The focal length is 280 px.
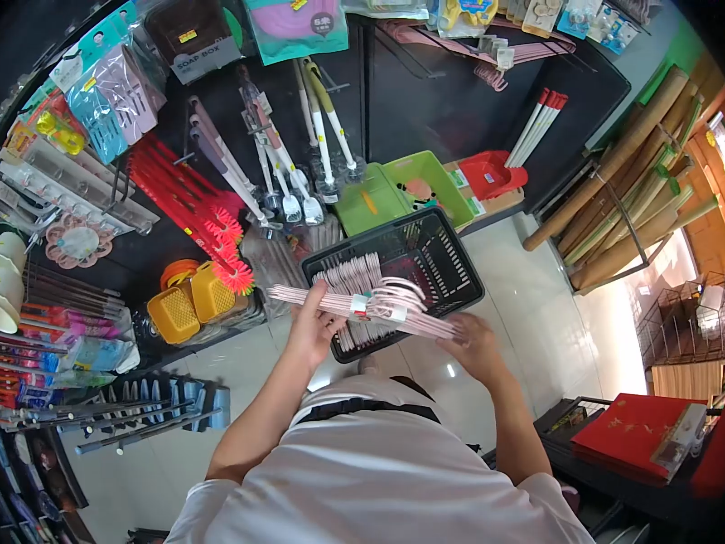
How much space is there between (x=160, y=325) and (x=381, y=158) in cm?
125.3

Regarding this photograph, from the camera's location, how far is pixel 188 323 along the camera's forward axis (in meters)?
1.108

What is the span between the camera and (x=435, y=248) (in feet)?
3.095

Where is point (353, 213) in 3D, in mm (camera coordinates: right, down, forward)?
(-35, -238, 1134)

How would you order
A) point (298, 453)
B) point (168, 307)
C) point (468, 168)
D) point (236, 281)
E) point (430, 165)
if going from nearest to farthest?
point (298, 453)
point (236, 281)
point (168, 307)
point (430, 165)
point (468, 168)

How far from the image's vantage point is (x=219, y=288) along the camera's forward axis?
1.134 metres

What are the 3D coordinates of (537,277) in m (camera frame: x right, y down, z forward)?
(1.171, 0.027, 1.607)

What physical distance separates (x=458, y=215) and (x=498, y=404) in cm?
106.9

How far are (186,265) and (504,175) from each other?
179.0 centimetres

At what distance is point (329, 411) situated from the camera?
354 millimetres

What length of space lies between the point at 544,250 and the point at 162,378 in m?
2.526

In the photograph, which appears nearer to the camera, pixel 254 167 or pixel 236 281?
pixel 236 281

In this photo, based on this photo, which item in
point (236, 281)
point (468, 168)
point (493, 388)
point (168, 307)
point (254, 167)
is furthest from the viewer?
point (468, 168)

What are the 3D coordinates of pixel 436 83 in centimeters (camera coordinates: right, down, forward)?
(28.6, -71.2, 85.8)

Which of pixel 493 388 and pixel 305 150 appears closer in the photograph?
pixel 493 388

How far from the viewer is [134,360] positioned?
3.301ft

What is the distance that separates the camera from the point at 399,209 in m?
1.182

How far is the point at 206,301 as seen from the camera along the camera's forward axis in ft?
3.597

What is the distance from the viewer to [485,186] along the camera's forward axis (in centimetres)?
151.2

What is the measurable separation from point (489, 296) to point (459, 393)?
0.668 m

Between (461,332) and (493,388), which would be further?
(461,332)

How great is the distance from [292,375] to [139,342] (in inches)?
50.38

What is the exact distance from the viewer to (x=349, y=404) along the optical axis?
1.182 feet
